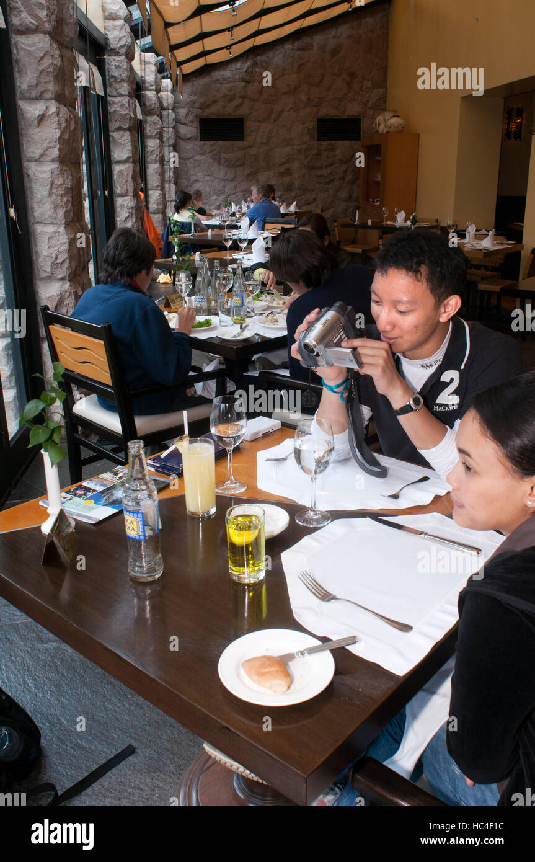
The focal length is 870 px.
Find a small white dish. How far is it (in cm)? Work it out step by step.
Location: (276, 645)
Endpoints: (217, 665), (333, 669)
Apparent span = sqrt((333 - 217)**2 + (669 - 665)**2) = 116 px
True span ~ 16.0 cm
Distance = focal length * true span / apparent span = 870 * 16.0 / 116 = 120.0 cm
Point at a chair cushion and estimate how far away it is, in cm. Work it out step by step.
Location: (141, 422)
Endpoints: (72, 410), (209, 415)
Apparent span = sqrt((209 - 72)**2 + (415 - 410)**2) = 137 px
True span ~ 43.7 cm
Distance = focal length * true span / apparent span = 870 * 43.7 / 137 = 277.5 cm
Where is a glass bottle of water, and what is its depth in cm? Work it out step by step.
Location: (141, 517)
Endpoints: (134, 439), (146, 579)
Apparent span = sqrt((146 - 134)**2 + (579 - 439)**2) = 141 px
True span ~ 22.2 cm
Distance = focal length * true span / apparent span = 870 * 22.2 / 141 = 137.0 cm
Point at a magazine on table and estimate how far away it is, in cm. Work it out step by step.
Location: (99, 495)
Endpoints: (41, 505), (168, 479)
Apparent span = sqrt((168 - 41)**2 + (505 - 479)**2) = 130 px
True span ~ 24.2 cm
Distance = focal length * true span / apparent span = 870 * 24.2 / 130 = 162.0 cm
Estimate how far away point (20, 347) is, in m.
3.405
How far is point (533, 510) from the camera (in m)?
1.196
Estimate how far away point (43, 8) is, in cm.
299.7
